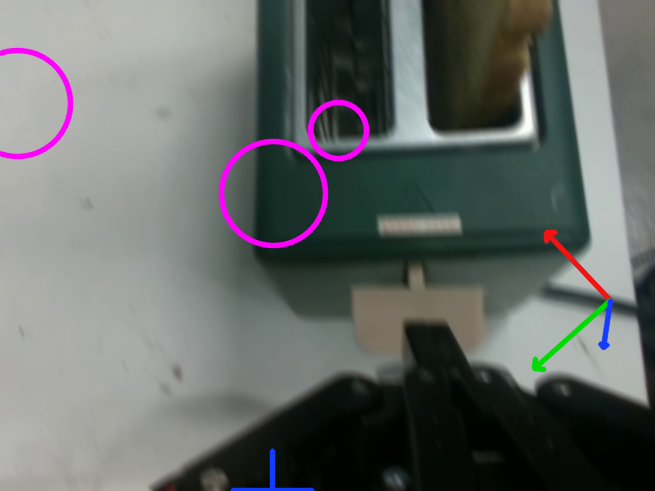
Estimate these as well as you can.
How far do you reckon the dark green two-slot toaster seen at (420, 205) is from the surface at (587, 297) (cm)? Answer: My estimate is 18.1 cm.
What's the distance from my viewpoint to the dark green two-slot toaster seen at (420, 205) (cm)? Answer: 24.0 cm or so.
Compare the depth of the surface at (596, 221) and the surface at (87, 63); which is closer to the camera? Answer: The surface at (596, 221) is closest.
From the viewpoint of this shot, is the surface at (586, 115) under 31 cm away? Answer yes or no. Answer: No
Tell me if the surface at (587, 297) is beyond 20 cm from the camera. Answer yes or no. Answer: Yes
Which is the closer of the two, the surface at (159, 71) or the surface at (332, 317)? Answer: Should be the surface at (332, 317).
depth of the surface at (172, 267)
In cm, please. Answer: 39.7 cm.
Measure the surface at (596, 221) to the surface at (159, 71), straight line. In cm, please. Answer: Estimated: 30.5 cm.
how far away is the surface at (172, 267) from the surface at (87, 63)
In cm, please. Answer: It's about 16.4 cm.
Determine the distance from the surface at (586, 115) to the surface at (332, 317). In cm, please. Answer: About 20.8 cm, straight-line.
